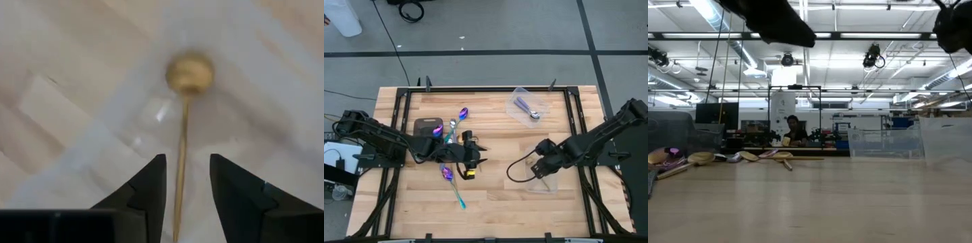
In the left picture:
Is the gold spoon at column 185, row 129 within a radius of 20 cm around the gripper fingertips?
[A] No [B] Yes

[B]

